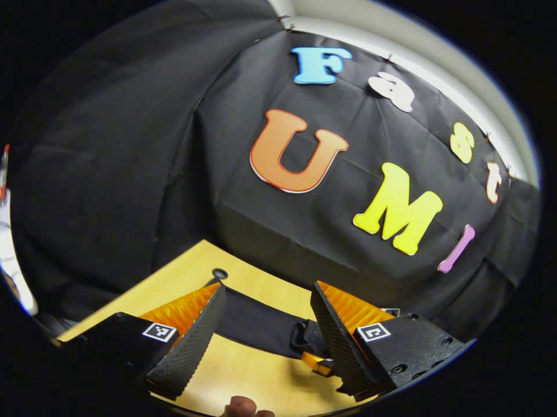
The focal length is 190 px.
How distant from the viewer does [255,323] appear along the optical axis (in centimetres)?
39.2

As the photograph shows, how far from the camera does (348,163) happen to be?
1.983ft

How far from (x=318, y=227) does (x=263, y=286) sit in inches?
11.86

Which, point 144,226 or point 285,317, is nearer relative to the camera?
point 285,317

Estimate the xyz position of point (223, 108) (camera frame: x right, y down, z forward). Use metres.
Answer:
(-0.208, -0.436, 0.592)

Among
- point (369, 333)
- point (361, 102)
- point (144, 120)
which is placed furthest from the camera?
point (361, 102)

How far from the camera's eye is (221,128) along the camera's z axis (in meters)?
0.610

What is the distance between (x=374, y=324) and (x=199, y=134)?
0.759 meters

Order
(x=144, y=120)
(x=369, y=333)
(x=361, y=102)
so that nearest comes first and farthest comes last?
(x=369, y=333), (x=144, y=120), (x=361, y=102)

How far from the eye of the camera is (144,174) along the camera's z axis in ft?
1.819

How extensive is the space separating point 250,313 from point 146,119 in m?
0.770

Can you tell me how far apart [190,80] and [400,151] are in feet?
2.854

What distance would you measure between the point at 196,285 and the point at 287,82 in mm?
884

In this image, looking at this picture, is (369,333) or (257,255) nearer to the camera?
(369,333)

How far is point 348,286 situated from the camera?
66.0 cm

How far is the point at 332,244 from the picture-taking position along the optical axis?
25.08 inches

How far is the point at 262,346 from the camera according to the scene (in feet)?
1.054

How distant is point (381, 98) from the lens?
1.845ft

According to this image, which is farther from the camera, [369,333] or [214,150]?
[214,150]

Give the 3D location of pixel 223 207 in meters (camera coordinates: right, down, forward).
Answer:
(-0.205, -0.004, 0.664)

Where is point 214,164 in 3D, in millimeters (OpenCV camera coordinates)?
(-232, -184, 638)

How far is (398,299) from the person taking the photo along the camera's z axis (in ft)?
2.144

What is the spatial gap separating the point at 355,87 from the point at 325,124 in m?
0.277
